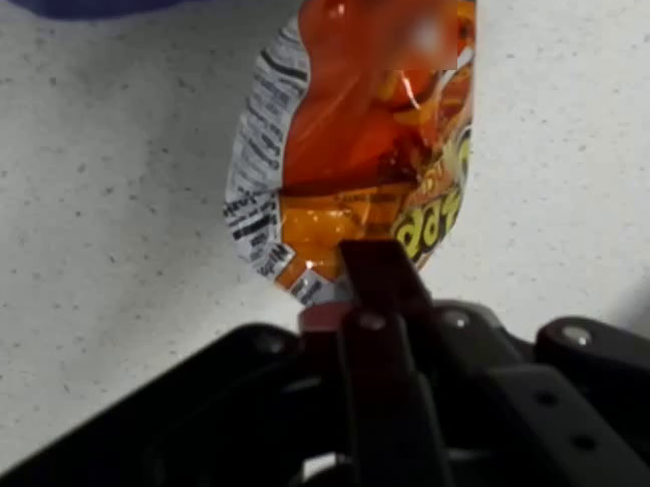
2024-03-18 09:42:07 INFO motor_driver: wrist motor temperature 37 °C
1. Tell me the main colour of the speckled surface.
The speckled surface is mostly white or off-white.
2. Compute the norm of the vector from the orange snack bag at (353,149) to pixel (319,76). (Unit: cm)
~2.0cm
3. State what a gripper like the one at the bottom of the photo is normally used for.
It is normally used for grasping and holding objects so they can be picked up or moved.
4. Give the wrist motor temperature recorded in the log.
37 °C
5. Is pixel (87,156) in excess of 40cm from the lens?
no
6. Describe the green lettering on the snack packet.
The large lettering on the packet is yellow, not green.
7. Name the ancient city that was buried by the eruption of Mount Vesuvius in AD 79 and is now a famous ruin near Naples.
Pompeii
